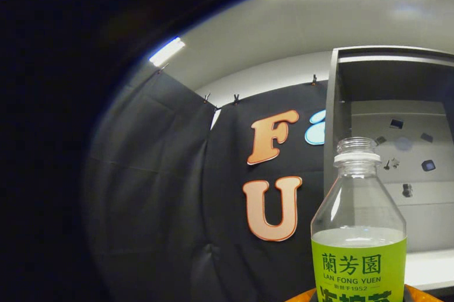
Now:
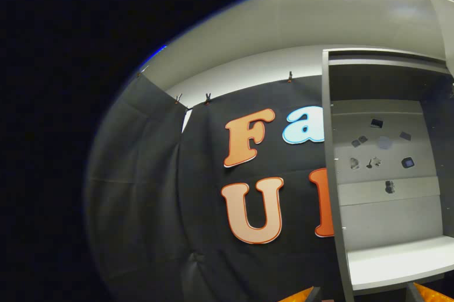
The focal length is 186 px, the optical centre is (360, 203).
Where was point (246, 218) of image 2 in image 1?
[264, 215]
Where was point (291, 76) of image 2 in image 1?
[315, 79]
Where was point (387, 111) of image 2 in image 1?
[408, 112]
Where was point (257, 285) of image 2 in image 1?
[267, 282]
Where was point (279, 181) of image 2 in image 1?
[298, 180]
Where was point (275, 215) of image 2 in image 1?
[291, 213]
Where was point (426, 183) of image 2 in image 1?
[447, 188]
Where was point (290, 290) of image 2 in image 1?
[297, 290]
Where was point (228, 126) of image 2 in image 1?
[254, 125]
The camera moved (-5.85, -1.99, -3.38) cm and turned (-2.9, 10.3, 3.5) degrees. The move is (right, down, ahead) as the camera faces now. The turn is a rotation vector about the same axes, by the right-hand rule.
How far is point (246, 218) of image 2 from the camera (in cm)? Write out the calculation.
Same point in image 1: (264, 215)
Lens distortion: too large to triangulate
Depth by eye ≈ 68.5 cm
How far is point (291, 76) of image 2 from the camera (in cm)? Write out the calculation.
Same point in image 1: (315, 79)
Lens distortion: too large to triangulate
Depth by eye ≈ 75.4 cm
